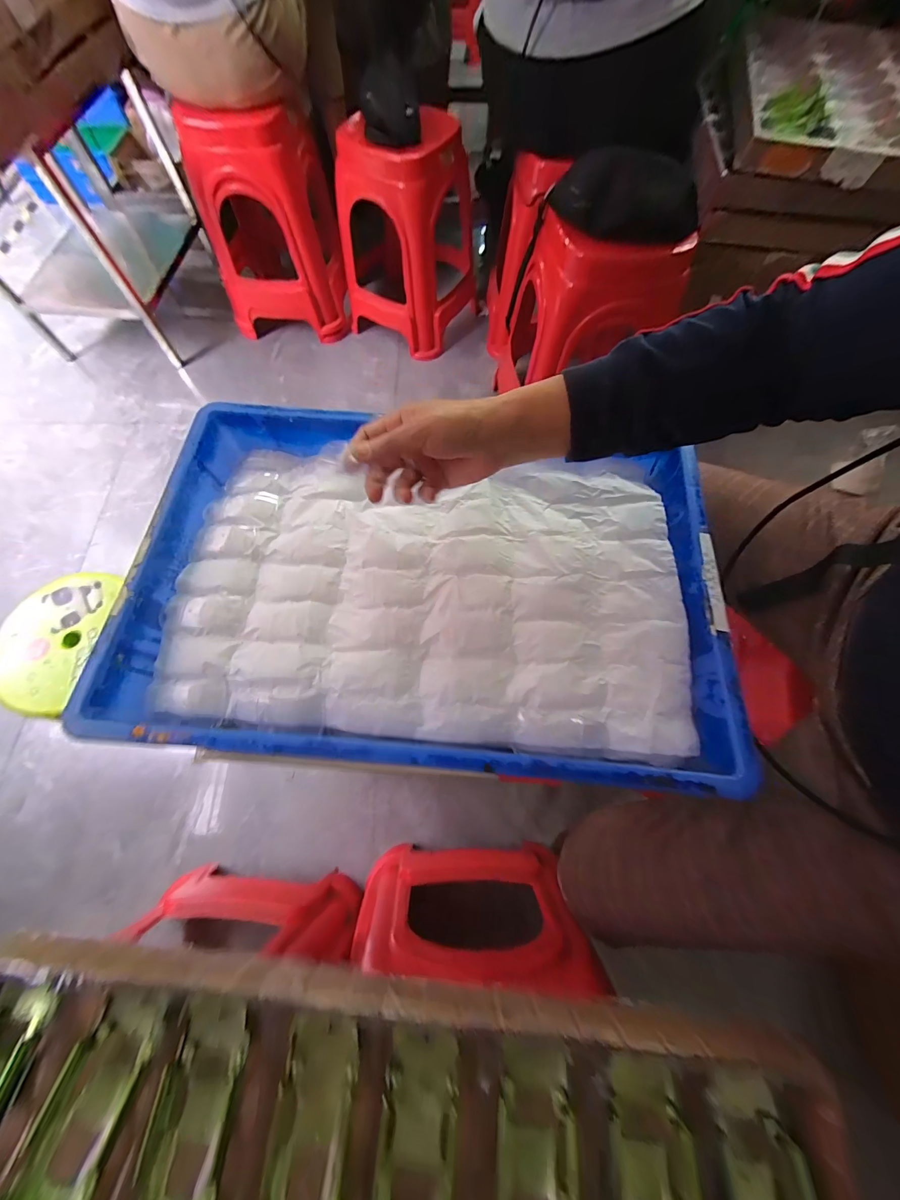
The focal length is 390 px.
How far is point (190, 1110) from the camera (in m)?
0.266
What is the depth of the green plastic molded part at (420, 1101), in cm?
27.6
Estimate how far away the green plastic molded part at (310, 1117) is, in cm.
28.3
